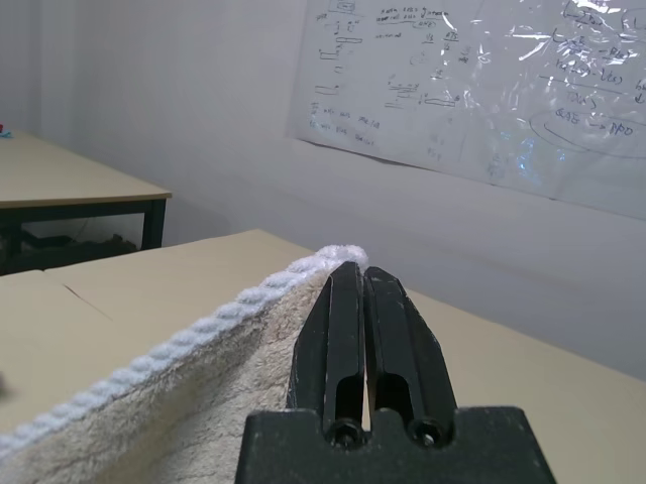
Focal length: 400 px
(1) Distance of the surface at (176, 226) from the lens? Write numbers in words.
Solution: Sixty-seven inches.
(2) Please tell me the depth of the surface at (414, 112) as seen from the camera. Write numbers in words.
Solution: Forty-three inches.
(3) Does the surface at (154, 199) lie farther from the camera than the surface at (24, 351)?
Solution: Yes.
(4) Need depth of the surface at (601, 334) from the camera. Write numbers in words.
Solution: Thirty-six inches.
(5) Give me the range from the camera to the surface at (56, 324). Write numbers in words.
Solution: Twenty-two inches.
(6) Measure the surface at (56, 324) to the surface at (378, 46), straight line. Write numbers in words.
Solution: Forty-one inches.
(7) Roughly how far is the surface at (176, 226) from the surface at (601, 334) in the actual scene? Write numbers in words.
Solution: Sixty inches.
